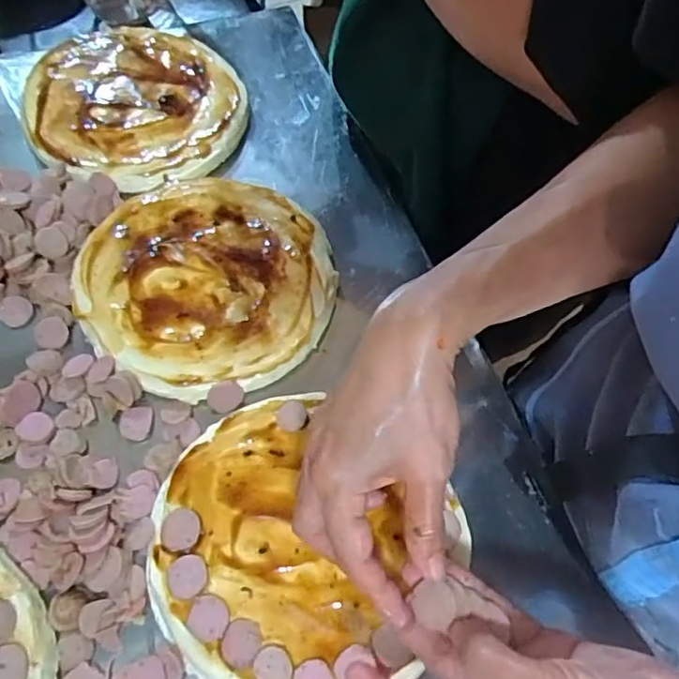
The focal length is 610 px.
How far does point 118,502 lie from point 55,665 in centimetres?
9.8

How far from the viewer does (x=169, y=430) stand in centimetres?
43.9

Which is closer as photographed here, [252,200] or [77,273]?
[77,273]

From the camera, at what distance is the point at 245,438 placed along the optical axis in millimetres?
428

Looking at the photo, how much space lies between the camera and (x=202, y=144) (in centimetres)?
55.7

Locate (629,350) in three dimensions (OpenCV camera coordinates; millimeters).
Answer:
(157, 6, 331)

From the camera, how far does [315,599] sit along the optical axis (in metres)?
0.379

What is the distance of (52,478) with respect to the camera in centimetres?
41.4

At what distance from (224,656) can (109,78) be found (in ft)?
1.672

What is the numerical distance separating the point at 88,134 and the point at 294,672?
1.532ft

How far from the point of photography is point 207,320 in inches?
18.65

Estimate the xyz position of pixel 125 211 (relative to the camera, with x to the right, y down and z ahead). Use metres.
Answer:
(-0.178, -0.106, 0.507)

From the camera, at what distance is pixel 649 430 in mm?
298

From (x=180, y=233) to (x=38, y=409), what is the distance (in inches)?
6.91

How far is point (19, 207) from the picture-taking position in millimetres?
495

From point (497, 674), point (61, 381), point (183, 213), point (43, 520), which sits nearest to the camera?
point (497, 674)

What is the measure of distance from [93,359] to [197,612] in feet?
0.657

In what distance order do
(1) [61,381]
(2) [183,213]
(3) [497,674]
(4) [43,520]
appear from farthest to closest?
(2) [183,213] > (1) [61,381] > (4) [43,520] > (3) [497,674]

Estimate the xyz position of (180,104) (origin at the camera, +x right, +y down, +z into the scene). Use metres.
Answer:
(-0.149, -0.220, 0.572)

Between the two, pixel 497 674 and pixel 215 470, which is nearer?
pixel 497 674

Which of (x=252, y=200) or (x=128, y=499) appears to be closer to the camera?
(x=128, y=499)

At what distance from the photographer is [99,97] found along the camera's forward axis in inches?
22.33

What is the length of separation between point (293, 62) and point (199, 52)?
95 mm
